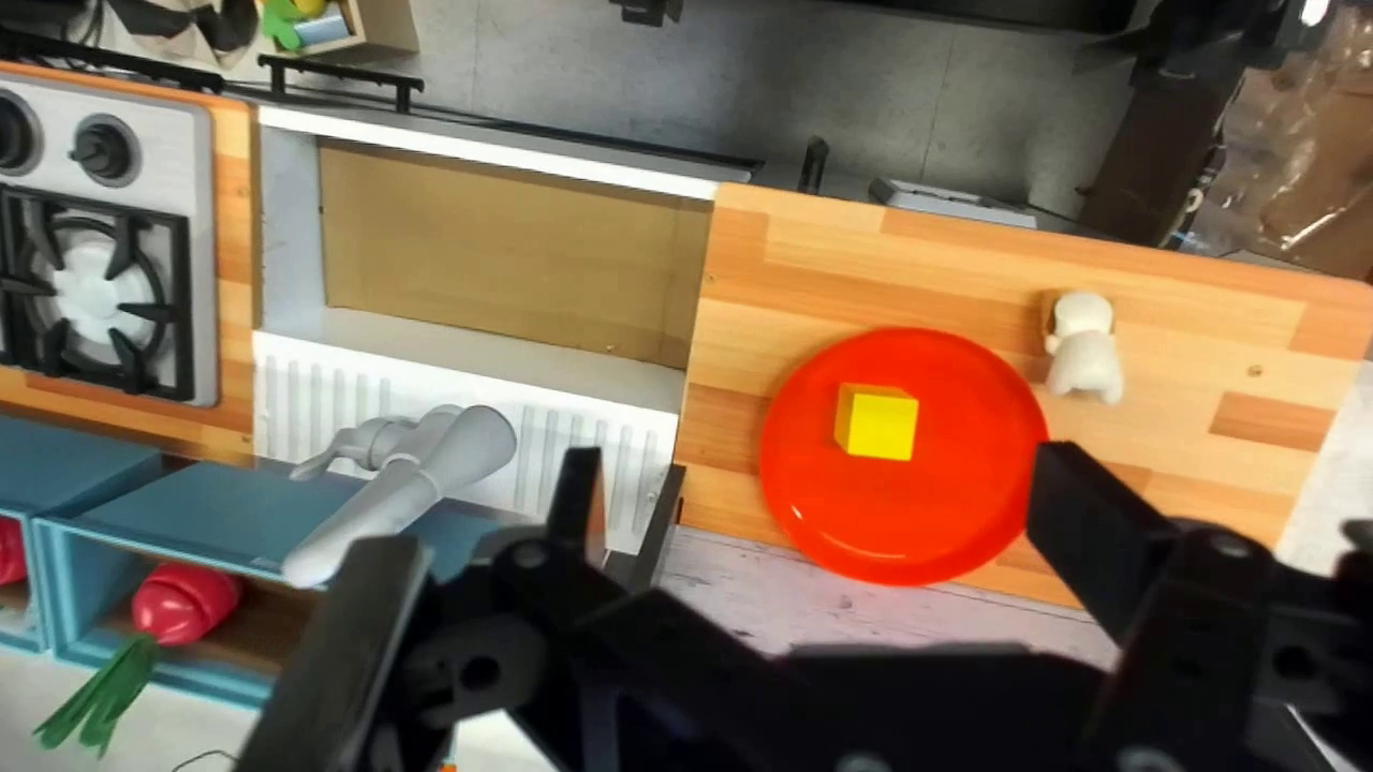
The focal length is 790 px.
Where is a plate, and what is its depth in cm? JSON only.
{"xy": [944, 510], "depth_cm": 54.3}
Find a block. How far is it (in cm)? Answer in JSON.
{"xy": [881, 426], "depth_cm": 50.4}
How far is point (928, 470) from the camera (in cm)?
53.8
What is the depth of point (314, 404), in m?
0.615
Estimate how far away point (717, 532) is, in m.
0.588
